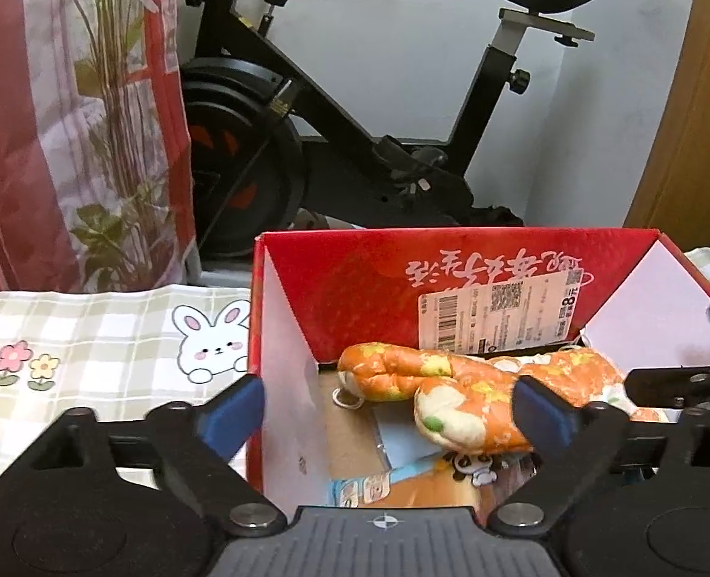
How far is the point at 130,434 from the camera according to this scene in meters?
0.09

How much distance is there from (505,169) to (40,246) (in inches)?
46.77

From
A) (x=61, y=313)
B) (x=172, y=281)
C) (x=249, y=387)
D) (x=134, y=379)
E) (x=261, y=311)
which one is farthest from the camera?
(x=172, y=281)

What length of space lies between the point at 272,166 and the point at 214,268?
327 mm

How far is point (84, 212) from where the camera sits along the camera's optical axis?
56.1 cm

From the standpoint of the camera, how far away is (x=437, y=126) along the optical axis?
1173mm

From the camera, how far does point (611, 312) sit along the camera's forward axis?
1.074ft

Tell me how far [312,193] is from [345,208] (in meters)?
0.09

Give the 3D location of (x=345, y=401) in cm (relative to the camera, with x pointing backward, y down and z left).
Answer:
(-31.8, 8.1, 0.8)

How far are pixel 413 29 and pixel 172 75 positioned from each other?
2.047 feet

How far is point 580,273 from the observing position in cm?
31.1

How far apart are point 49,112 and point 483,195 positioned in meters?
1.18

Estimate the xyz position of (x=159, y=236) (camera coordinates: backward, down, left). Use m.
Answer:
(-0.789, -0.094, 0.367)

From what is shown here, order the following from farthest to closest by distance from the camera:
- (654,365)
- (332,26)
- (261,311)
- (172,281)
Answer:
1. (332,26)
2. (172,281)
3. (654,365)
4. (261,311)

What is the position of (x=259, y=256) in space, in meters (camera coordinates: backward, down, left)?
(-0.251, -0.018, 0.054)

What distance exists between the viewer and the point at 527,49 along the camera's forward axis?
1014mm

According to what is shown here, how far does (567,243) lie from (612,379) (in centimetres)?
10.1

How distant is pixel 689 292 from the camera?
0.27 metres

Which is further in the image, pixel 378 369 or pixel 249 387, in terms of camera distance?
pixel 378 369

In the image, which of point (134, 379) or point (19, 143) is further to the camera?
point (19, 143)

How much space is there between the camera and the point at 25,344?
0.34 meters

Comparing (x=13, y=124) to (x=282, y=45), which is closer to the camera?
(x=13, y=124)

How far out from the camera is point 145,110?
0.67 meters
